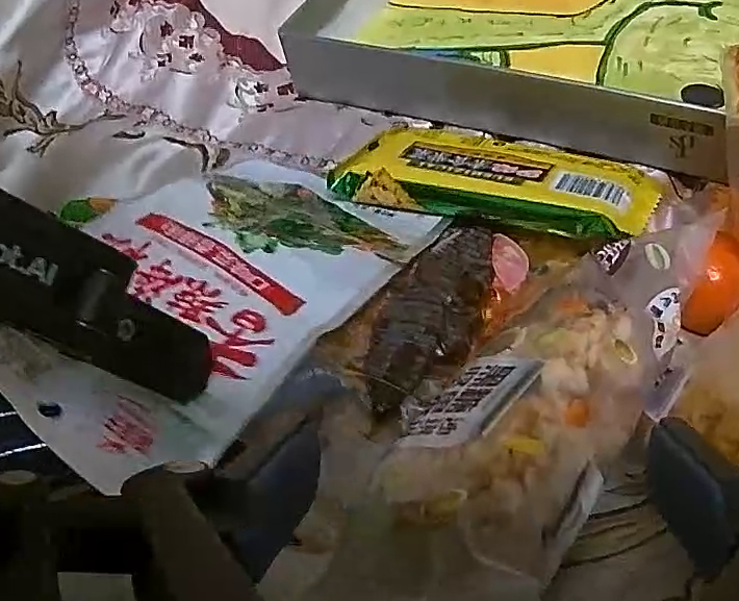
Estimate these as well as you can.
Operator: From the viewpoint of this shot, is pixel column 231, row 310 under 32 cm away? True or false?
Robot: True
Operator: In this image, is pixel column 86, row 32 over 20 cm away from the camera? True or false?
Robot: True
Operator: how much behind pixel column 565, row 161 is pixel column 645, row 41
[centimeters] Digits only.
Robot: 7.2
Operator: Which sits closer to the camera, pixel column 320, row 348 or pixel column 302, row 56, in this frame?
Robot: pixel column 320, row 348
